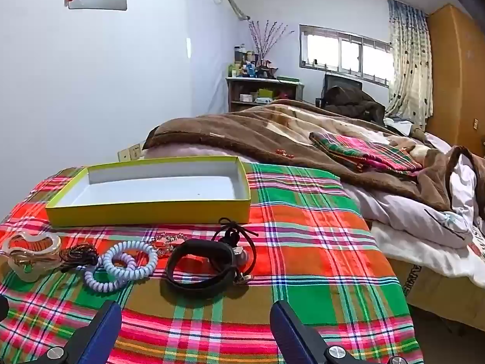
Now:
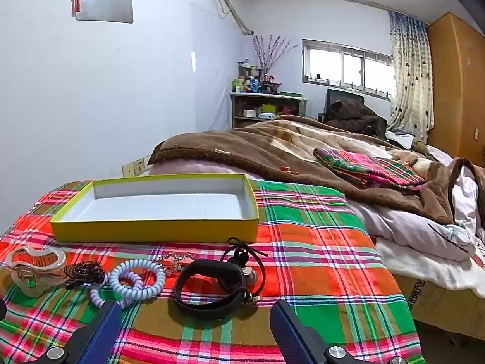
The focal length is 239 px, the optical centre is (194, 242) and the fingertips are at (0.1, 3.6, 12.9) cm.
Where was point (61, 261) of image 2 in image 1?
[55, 245]
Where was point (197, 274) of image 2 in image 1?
[189, 254]
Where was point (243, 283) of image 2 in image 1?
[233, 262]
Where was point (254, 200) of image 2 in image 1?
[246, 182]
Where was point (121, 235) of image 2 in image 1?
[114, 219]
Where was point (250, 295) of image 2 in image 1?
[241, 275]
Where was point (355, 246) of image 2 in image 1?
[348, 228]
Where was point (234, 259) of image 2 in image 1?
[225, 239]
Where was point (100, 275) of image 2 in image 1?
[93, 257]
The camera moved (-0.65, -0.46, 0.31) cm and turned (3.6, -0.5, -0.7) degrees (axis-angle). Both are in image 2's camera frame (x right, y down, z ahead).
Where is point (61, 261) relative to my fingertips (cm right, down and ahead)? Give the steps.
Match in image 1: (55, 245)
Lens distortion: too large to triangulate
Depth ≈ 22.5 cm
Right of the camera ≈ -14.1 cm
Down from the camera ≈ 2.0 cm
From the fingertips = (right, down, depth) - fingertips = (-14.1, 2.0, 22.5) - (0.1, 3.6, 12.9) = (-14.2, -1.6, 9.6) cm
If I closed now, would that point be between the fingertips? no
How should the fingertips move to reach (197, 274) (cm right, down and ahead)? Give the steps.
Match in image 1: (189, 254)
Lens distortion: small
Corrected for the turn = (189, 254) rotated by (-3.6, 0.5, 0.7) degrees = (191, 269)
Disparity in x = 191 - 197 = -6 px, too small to triangulate
Depth ≈ 22.7 cm
Right of the camera = (x - centre x) · depth / focal length = (197 - 194) · 22.7 / 239 = 0.3 cm
Down from the camera = (y - centre y) · depth / focal length = (274 - 242) · 22.7 / 239 = 3.0 cm
From the fingertips = (right, down, depth) - fingertips = (0.3, 3.0, 22.7) - (0.1, 3.6, 12.9) = (0.2, -0.6, 9.8) cm
If I closed now, would that point be between the fingertips? no
